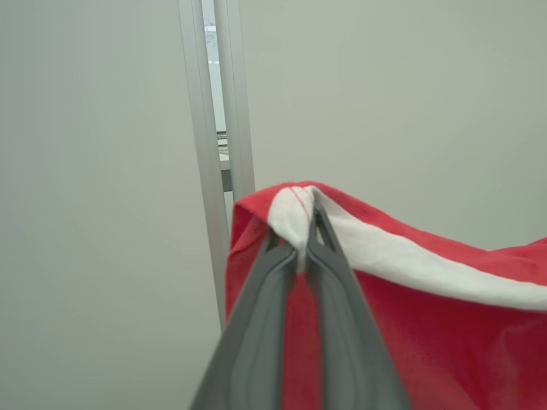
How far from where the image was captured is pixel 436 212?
599 millimetres

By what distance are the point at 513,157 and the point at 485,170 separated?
0.090 metres

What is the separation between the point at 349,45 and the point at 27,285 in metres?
0.604

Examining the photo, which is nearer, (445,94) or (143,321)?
(143,321)

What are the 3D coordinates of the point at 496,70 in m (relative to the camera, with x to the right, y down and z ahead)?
(0.463, -0.280, 0.547)

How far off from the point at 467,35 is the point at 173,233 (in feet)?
2.117

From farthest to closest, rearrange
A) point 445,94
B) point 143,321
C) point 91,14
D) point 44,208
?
point 445,94 > point 143,321 > point 44,208 > point 91,14

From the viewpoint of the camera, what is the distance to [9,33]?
33.7 cm

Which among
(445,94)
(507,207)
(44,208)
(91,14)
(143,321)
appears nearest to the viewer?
(91,14)

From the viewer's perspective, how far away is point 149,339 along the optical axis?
46.7 cm

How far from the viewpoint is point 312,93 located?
46.8 centimetres

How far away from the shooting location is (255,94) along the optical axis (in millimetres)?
439

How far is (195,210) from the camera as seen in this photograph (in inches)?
17.29

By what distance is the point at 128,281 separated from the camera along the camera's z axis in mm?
440

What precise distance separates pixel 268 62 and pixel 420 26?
0.975ft

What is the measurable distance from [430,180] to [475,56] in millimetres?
261

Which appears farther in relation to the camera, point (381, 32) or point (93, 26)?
point (381, 32)

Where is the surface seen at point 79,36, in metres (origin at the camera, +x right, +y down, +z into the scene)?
(-0.244, -0.213, 0.357)

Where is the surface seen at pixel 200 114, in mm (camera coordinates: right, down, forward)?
(-105, -131, 415)

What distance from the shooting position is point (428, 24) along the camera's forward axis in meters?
0.489

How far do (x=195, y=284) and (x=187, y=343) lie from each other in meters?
0.105

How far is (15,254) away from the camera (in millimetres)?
393

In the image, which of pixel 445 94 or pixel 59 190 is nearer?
pixel 59 190
